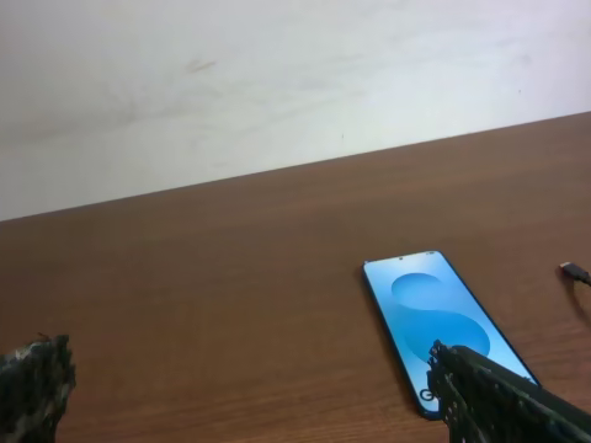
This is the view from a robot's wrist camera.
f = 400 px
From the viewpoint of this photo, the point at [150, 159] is 59 cm away.
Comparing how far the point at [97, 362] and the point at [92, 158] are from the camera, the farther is the point at [92, 158].
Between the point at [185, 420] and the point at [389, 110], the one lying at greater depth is the point at [389, 110].
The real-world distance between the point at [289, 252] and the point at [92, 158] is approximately 36 cm.
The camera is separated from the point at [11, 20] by 48 cm.
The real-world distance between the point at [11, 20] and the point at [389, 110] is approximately 53 cm.
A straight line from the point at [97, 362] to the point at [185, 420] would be 11 cm long.
